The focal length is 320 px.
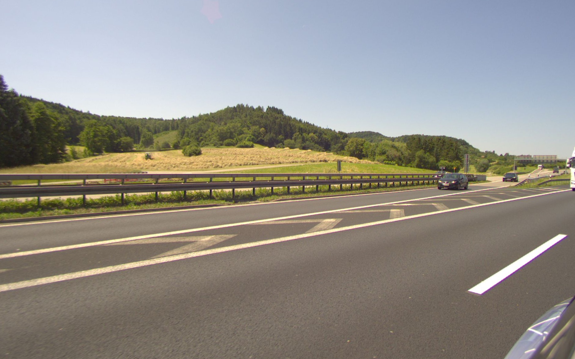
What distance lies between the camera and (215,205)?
44.9 feet

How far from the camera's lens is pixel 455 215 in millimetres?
11114

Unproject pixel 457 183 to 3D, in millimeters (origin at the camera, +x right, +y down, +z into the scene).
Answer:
(14287, 336, 27325)

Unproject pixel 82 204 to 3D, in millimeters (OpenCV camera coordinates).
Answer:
(-7584, 885, 11755)

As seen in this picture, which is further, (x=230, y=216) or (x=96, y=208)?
(x=96, y=208)

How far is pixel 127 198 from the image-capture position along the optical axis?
13.1m

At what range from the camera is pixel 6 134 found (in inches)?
2121

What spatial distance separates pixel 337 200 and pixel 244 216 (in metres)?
6.91

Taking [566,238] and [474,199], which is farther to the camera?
[474,199]

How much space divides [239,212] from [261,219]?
1.87 metres

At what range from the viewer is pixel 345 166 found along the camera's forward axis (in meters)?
56.7

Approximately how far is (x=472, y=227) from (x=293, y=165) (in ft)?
143

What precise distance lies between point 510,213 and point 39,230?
47.8ft

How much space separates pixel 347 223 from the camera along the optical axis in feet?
30.5

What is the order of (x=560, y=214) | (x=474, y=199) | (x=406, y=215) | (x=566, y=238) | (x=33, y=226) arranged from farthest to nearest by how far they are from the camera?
(x=474, y=199), (x=560, y=214), (x=406, y=215), (x=33, y=226), (x=566, y=238)

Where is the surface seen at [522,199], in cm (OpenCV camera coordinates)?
(1306, 104, 1823)

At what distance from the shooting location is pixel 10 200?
10681 mm

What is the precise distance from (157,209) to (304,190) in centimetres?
1017

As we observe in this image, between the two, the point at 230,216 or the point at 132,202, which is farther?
the point at 132,202

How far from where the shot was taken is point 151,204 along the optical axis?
12453 millimetres

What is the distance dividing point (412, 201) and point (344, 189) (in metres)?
7.12

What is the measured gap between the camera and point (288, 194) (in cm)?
1800

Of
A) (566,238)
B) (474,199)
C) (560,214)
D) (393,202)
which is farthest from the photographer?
(474,199)
